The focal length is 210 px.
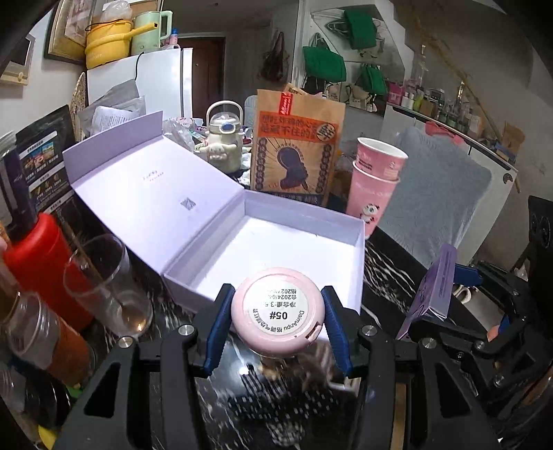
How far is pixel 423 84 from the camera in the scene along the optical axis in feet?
3.83

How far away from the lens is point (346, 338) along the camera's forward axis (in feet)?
0.24

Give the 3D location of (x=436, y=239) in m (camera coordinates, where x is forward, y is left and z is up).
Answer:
(0.672, -0.641, -0.018)

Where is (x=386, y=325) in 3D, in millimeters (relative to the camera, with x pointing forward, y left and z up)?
(248, -154, -127)

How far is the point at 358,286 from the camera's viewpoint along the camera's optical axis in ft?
0.78

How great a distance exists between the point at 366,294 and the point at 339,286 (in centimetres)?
4.5

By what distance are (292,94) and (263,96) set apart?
0.05 metres

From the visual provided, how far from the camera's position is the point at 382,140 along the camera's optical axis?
1.49m

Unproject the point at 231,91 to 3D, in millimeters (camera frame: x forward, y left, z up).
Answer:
(2927, 753, 2403)

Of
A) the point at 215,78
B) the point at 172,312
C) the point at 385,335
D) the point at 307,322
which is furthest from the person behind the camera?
the point at 215,78

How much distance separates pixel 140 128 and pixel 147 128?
2.1 cm

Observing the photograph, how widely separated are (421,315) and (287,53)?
7.829ft

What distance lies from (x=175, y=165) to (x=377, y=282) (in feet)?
1.29

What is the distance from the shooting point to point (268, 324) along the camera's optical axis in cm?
9.4

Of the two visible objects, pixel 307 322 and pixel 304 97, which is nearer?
pixel 307 322

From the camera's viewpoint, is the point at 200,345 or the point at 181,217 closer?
the point at 200,345

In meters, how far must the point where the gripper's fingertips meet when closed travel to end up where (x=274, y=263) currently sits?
0.19

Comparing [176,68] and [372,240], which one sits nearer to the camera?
[372,240]

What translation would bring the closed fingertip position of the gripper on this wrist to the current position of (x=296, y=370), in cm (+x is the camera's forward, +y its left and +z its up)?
(4.5, -2.0, -9.8)

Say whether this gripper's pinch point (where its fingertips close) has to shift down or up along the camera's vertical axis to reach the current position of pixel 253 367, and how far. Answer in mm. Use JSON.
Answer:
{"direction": "down", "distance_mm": 113}

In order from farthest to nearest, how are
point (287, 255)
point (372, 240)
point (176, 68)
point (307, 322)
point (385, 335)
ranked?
1. point (176, 68)
2. point (372, 240)
3. point (287, 255)
4. point (307, 322)
5. point (385, 335)

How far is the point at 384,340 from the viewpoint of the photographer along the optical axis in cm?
6.7

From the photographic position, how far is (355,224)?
1.120 ft

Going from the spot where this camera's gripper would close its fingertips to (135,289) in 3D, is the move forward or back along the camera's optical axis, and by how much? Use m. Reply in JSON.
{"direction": "forward", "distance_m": 0.060}

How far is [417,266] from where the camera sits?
13.38 inches

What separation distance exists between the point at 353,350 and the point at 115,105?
659 mm

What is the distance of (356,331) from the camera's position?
7.7 cm
